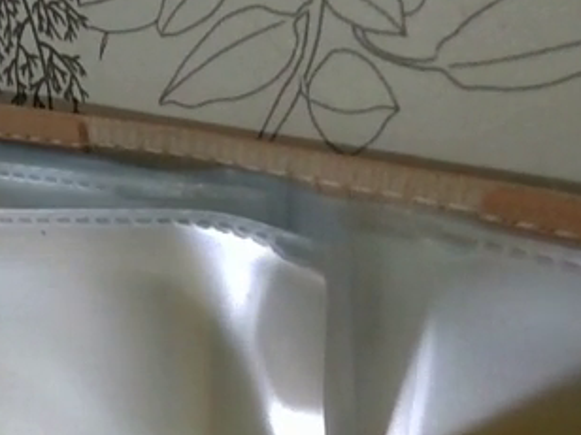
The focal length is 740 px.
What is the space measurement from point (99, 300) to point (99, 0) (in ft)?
0.114

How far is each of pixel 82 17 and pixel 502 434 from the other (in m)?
0.063

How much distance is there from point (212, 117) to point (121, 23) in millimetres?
15

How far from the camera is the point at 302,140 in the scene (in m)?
0.076

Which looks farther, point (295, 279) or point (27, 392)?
point (27, 392)

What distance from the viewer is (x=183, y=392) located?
8.8 cm

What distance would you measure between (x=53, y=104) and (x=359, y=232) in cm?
4.1

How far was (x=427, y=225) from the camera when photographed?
2.84 inches

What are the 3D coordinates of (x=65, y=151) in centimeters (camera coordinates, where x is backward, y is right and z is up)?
(-8.8, -2.7, 0.8)

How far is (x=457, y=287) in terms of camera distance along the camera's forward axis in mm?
72

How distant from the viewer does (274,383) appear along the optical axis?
83mm

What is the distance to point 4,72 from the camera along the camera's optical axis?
0.091 m

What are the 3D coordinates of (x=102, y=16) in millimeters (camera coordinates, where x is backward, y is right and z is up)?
(-82, -21, 22)

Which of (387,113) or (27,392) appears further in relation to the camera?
(27,392)

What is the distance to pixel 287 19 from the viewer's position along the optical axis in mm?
73

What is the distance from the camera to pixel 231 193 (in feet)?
0.260
